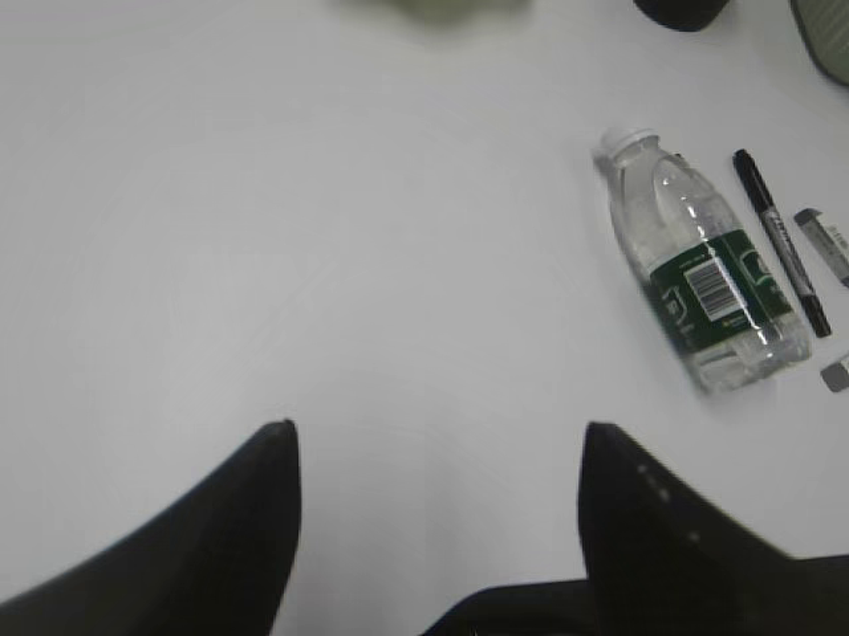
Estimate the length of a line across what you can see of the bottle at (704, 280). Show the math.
True size ≈ 17.3 cm
Endpoints: (611, 129), (764, 376)
Apparent size = √((764 - 611)² + (376 - 129)²) = 291 px
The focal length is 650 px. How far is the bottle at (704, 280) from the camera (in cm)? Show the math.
Distance from the camera = focal length × true size / apparent size = 650 × 17.3 / 291 = 38.6 cm
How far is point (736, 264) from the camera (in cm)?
36.2
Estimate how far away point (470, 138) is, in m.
0.424
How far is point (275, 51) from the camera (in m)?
0.416
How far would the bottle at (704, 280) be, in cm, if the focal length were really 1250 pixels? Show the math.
Distance from the camera = focal length × true size / apparent size = 1250 × 17.3 / 291 = 74.3 cm
